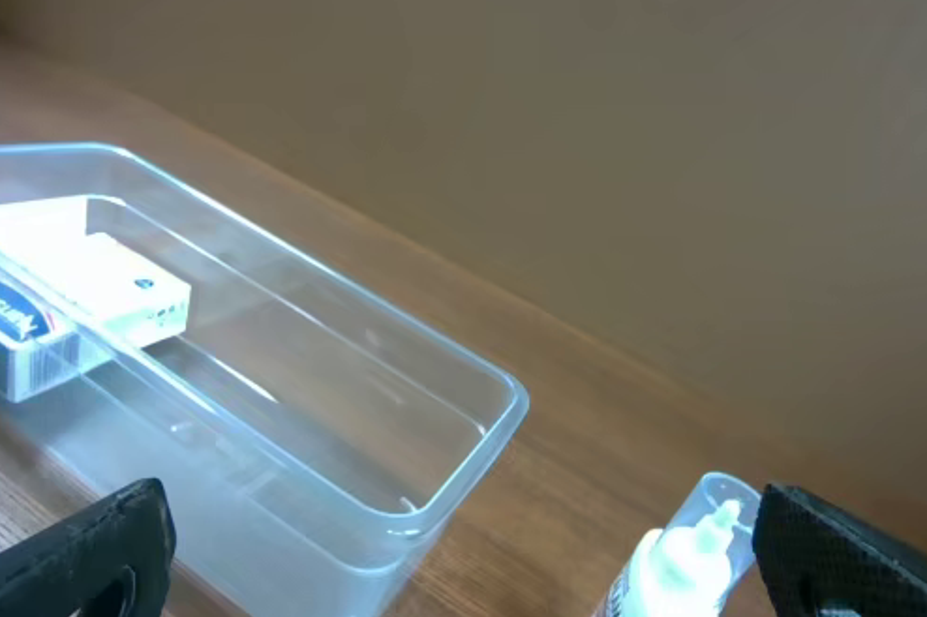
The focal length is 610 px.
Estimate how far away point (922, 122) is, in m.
0.475
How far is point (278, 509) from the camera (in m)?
0.222
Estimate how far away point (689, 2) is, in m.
0.513
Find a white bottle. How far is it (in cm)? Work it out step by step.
Pixel: (687, 563)
Edges: (641, 540), (725, 593)
Size in the image = √((725 - 641)² + (593 - 540)²) = 99 px
Actual size ≈ 3.6 cm
Depth = focal length · actual size / size in the image = 610 · 3.6 / 99 = 22.2 cm
